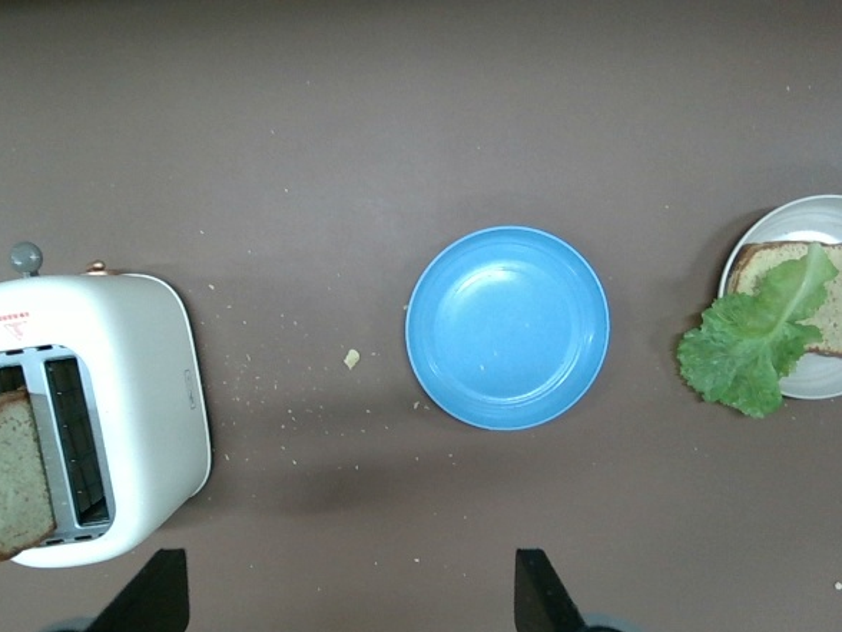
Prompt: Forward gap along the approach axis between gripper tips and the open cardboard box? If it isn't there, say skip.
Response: skip

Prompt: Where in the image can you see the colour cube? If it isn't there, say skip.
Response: skip

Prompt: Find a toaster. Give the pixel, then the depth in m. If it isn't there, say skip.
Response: (139,387), 0.424 m

